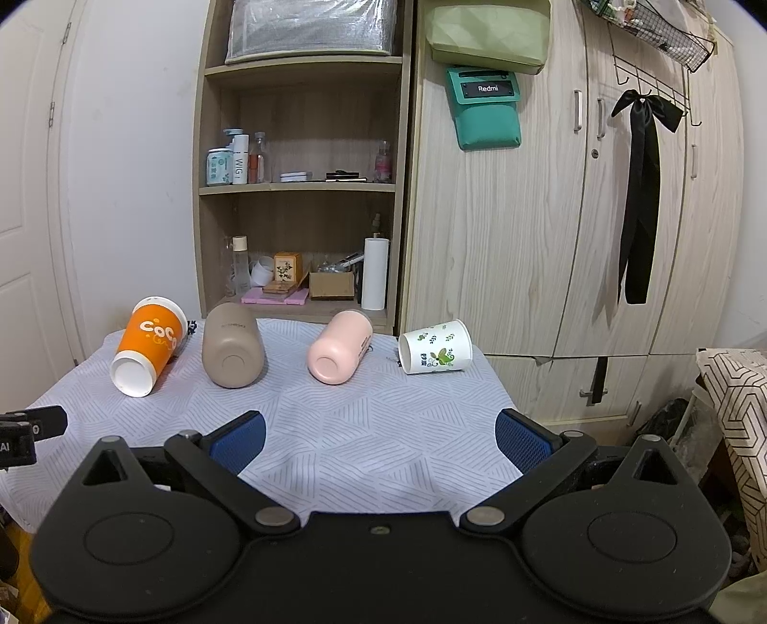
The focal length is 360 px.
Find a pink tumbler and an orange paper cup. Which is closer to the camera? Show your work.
Pink tumbler: pixel (339, 353), depth ~ 40.2 cm
Orange paper cup: pixel (149, 345), depth ~ 36.4 cm
Compare the depths: 36.4 < 40.2
Closer: orange paper cup
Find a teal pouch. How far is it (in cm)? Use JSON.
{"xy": [484, 108], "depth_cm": 56.6}
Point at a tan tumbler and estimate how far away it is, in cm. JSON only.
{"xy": [234, 351], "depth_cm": 37.2}
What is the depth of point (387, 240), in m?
0.836
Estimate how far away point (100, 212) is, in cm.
102.2
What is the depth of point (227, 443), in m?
0.103
